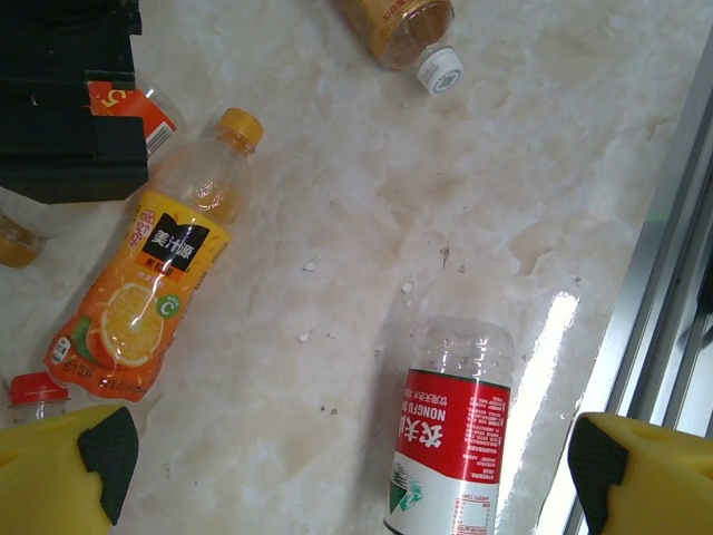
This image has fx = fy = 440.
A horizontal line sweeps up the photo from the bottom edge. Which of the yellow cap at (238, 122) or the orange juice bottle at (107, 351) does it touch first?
the orange juice bottle
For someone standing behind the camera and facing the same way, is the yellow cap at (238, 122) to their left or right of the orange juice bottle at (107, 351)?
right
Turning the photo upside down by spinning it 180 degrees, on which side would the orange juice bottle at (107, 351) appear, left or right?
right
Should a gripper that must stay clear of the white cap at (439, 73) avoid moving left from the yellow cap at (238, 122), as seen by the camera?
no
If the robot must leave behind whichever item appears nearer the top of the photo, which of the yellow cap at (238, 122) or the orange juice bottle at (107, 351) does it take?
the orange juice bottle
